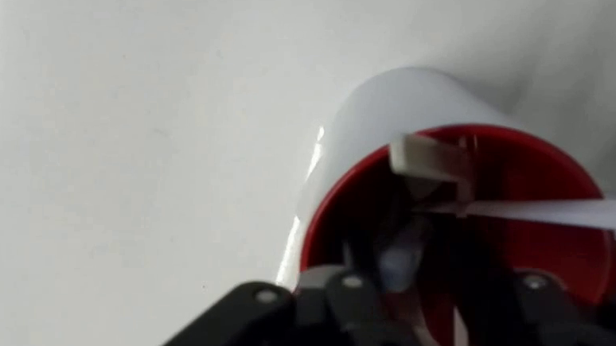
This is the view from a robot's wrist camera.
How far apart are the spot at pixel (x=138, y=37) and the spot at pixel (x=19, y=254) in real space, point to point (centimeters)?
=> 13.8
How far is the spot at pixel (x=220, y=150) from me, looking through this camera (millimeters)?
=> 276
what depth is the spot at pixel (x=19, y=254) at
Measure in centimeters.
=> 30.6
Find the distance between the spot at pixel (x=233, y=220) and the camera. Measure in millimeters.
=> 290
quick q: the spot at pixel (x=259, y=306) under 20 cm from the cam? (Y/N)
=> Y
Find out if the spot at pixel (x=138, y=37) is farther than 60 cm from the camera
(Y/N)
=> N
